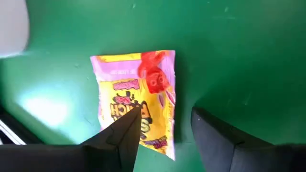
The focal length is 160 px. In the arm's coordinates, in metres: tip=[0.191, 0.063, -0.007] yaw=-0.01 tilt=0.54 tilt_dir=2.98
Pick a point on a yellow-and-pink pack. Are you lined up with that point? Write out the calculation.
Yellow-and-pink pack: pixel (137, 103)
Where the gripper would land: (168, 114)
Offset right in the image ≈ -0.020 m
Offset up in the image ≈ 0.007 m
Image right, in the arm's axes = (cos(yaw), sin(yaw)) = (cos(-0.01), sin(-0.01)) = (1.000, -0.010)
Image up, in the arm's axes = (-sin(yaw), cos(yaw)) = (0.010, 1.000)
Move = offset right × image right + offset up × image up = -0.020 × (1.000, -0.010) + 0.007 × (0.010, 1.000) = (-0.020, 0.007) m
Goal = tip + move = (0.191, 0.063) + (-0.020, 0.007) = (0.171, 0.070) m
Distance to move = √((-0.020)² + 0.007²) = 0.021 m
Lined up (within 0.02 m)? 0.021 ≥ 0.02, so no
